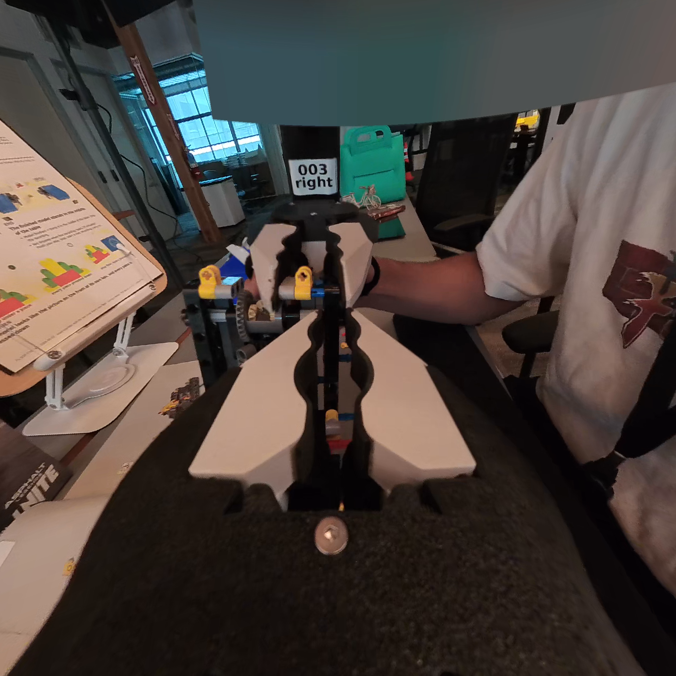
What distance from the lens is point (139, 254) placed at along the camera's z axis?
530 mm

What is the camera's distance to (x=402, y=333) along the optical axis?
468mm

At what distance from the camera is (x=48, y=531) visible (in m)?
0.28

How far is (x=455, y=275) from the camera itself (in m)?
0.39

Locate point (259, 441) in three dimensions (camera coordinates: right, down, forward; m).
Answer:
(-0.020, 0.026, 0.070)

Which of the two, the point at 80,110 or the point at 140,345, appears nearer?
the point at 140,345

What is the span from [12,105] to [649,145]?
543.0 cm

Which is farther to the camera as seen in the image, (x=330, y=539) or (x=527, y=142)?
(x=527, y=142)

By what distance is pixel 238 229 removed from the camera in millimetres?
4824

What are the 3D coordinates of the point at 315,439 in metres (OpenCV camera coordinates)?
(-0.012, 0.054, 0.150)

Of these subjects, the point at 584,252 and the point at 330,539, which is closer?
the point at 330,539

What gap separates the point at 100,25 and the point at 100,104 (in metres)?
0.90

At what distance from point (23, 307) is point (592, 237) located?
2.089 ft

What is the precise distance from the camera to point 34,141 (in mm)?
3328

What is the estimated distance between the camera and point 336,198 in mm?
256

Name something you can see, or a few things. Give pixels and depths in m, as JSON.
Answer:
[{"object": "person", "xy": [592, 256], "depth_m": 0.253}, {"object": "grey gear", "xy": [241, 319], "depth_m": 0.144}, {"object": "small white printed tag", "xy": [313, 176], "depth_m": 0.239}, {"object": "printed instruction sheet", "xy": [55, 263], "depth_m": 0.409}, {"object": "stand", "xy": [95, 380], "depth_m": 0.520}]

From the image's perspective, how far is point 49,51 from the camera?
348.5cm

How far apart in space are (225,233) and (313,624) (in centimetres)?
537.5
